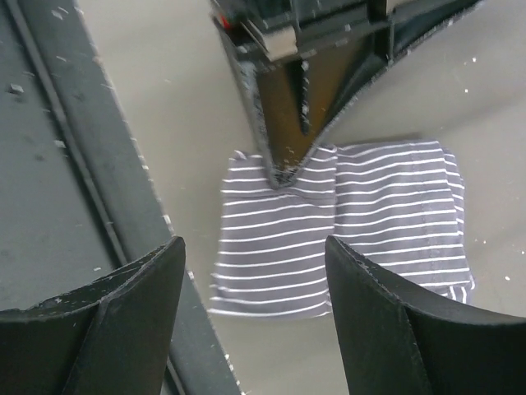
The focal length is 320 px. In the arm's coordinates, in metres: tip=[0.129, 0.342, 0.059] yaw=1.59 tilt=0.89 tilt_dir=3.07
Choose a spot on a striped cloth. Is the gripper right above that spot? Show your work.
Striped cloth: at (389, 199)
Spot straight below the gripper: (246, 233)
Error right in the picture ≈ 0.093 m
Error up in the picture ≈ 0.021 m
Picture right, in the arm's axes = (cos(yaw), sin(yaw)) = (cos(1.59), sin(1.59)) = (-0.019, 1.000)
Picture up, in the arm's axes = (-sin(yaw), cos(yaw)) = (-1.000, -0.019)
Move = error right × picture right + error up × picture up = 0.093 × (-0.019, 1.000) + 0.021 × (-1.000, -0.019) = (-0.023, 0.093) m
Goal = tip + move = (0.129, 0.342) + (-0.023, 0.093) = (0.106, 0.435) m
Distance to move = √((-0.023)² + 0.093²) = 0.096 m
Lined up (within 0.02 m)? 0.096 ≥ 0.02, so no
